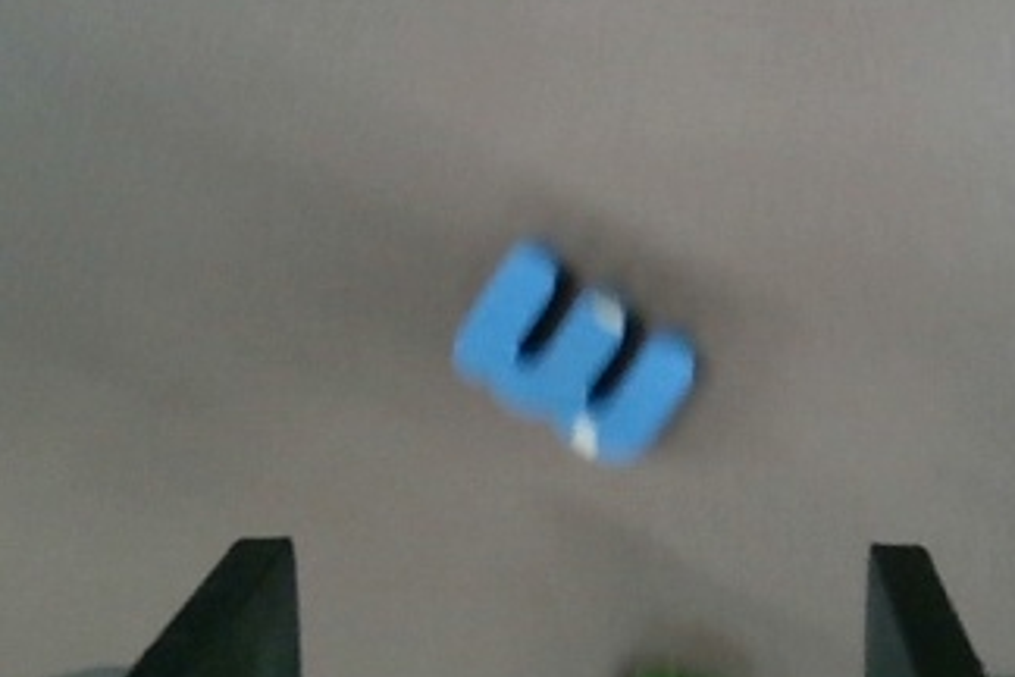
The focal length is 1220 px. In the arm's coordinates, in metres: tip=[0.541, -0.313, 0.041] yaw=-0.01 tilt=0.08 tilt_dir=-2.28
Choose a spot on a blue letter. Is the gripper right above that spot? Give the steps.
Blue letter: at (577, 349)
Spot straight below the gripper: (611, 488)
Gap right in the picture ~ -0.004 m
Gap up in the picture ~ 0.027 m
Picture right, in the arm's axes = (cos(yaw), sin(yaw)) = (cos(-0.01), sin(-0.01)) = (1.000, -0.010)
Picture up, in the arm's axes = (-sin(yaw), cos(yaw)) = (0.010, 1.000)
Move = gap right * picture right + gap up * picture up = -0.004 * (1.000, -0.010) + 0.027 * (0.010, 1.000) = (-0.004, 0.027) m
Target = tip + move = (0.541, -0.313) + (-0.004, 0.027) = (0.537, -0.286) m
Length of the move = sqrt((-0.004)**2 + 0.027**2) = 0.027 m
Lined up (within 0.02 m)? 0.027 >= 0.02, so no
